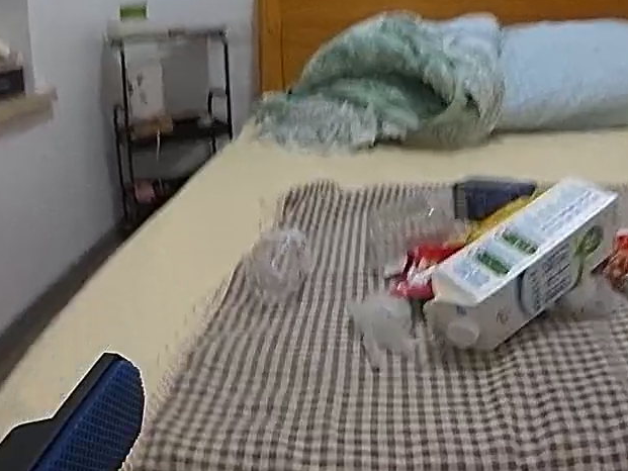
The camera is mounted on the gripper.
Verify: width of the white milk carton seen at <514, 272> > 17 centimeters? no
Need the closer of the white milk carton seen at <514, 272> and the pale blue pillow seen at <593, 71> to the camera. the white milk carton
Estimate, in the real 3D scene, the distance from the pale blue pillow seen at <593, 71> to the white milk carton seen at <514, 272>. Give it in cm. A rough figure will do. 125 centimeters
